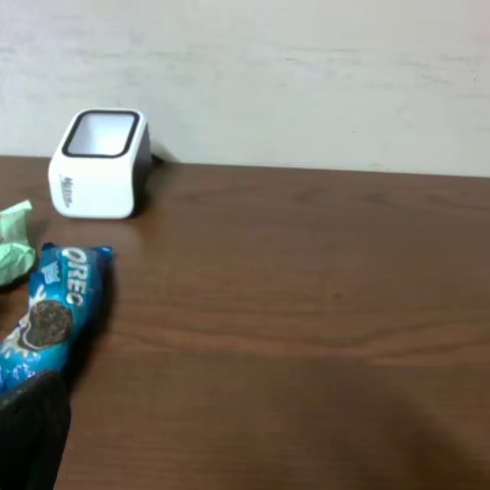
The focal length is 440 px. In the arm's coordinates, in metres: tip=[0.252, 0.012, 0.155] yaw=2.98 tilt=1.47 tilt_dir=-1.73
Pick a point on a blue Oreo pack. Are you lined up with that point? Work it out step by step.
Blue Oreo pack: at (66, 283)
Spot straight below the gripper: below the picture
Error right in the picture ≈ -0.151 m
Error up in the picture ≈ 0.189 m
Picture right, in the arm's axes = (cos(yaw), sin(yaw)) = (cos(2.98), sin(2.98)) = (-0.987, 0.161)
Picture up, in the arm's axes = (-sin(yaw), cos(yaw)) = (-0.161, -0.987)
Move = error right × picture right + error up × picture up = -0.151 × (-0.987, 0.161) + 0.189 × (-0.161, -0.987) = (0.119, -0.211) m
Goal = tip + move = (0.252, 0.012) + (0.119, -0.211) = (0.371, -0.199) m
Length of the move = √(0.119² + (-0.211)²) = 0.242 m
Lined up (within 0.02 m)? 0.242 ≥ 0.02, so no
